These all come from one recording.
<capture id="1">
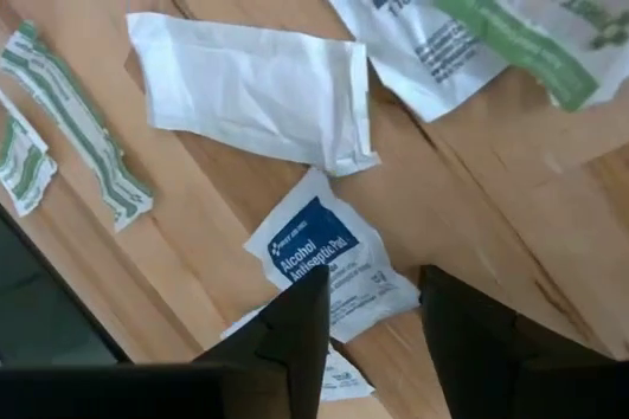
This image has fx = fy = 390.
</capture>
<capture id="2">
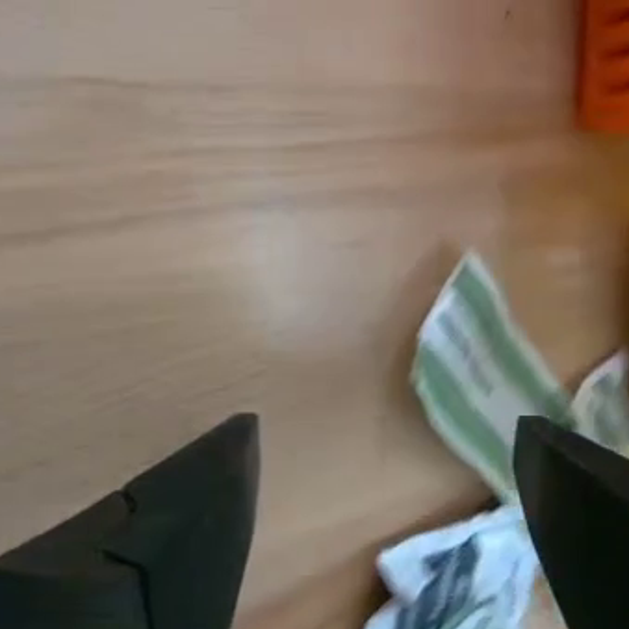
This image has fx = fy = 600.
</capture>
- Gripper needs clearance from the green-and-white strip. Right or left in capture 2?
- Left
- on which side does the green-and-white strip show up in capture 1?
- Left
